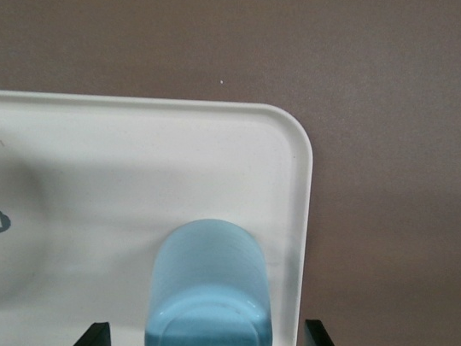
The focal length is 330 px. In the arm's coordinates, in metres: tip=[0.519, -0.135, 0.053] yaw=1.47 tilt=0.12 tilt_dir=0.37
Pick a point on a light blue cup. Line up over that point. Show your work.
Light blue cup: pixel (208, 331)
Spot straight below the gripper: (209, 327)
Error right in the picture ≈ 0.000 m
Error up in the picture ≈ 0.016 m
Picture right, in the arm's axes = (cos(yaw), sin(yaw)) = (cos(1.47), sin(1.47)) = (0.101, 0.995)
Picture up, in the arm's axes = (-sin(yaw), cos(yaw)) = (-0.995, 0.101)
Move = error right × picture right + error up × picture up = 0.000 × (0.101, 0.995) + 0.016 × (-0.995, 0.101) = (-0.016, 0.002) m
Target = tip + move = (0.519, -0.135) + (-0.016, 0.002) = (0.503, -0.133) m
Length of the move = √((-0.016)² + 0.002²) = 0.016 m
Lined up before the move (within 0.02 m)? 0.016 < 0.02, so yes
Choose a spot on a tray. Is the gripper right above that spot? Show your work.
Tray: pixel (89, 178)
Spot straight below the gripper: (209, 327)
Error right in the picture ≈ -0.072 m
Error up in the picture ≈ 0.070 m
Picture right, in the arm's axes = (cos(yaw), sin(yaw)) = (cos(1.47), sin(1.47)) = (0.101, 0.995)
Picture up, in the arm's axes = (-sin(yaw), cos(yaw)) = (-0.995, 0.101)
Move = error right × picture right + error up × picture up = -0.072 × (0.101, 0.995) + 0.070 × (-0.995, 0.101) = (-0.077, -0.065) m
Target = tip + move = (0.519, -0.135) + (-0.077, -0.065) = (0.442, -0.200) m
Length of the move = √((-0.077)² + (-0.065)²) = 0.101 m
Lined up (within 0.02 m)? 0.101 ≥ 0.02, so no
